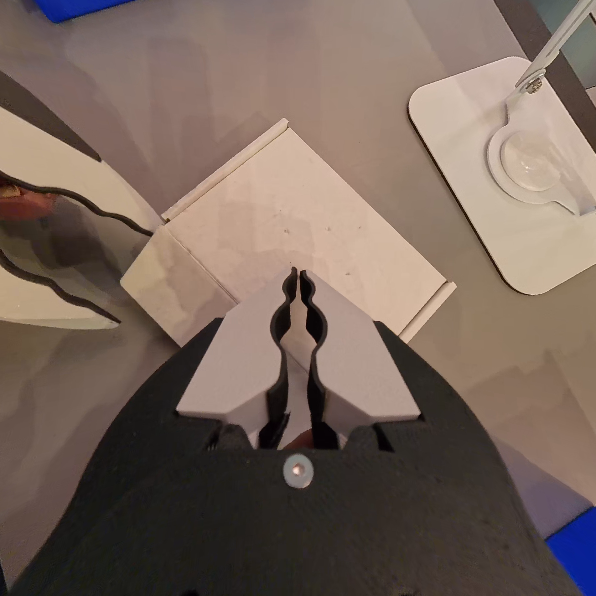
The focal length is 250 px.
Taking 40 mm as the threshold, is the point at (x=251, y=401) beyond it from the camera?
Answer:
yes
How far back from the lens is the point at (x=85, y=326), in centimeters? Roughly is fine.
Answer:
15 cm
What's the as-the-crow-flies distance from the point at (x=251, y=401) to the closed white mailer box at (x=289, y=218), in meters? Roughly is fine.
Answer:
0.12 m
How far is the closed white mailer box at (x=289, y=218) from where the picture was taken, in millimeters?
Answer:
158 mm
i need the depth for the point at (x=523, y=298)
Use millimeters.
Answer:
228 mm
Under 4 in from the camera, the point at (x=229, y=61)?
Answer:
no
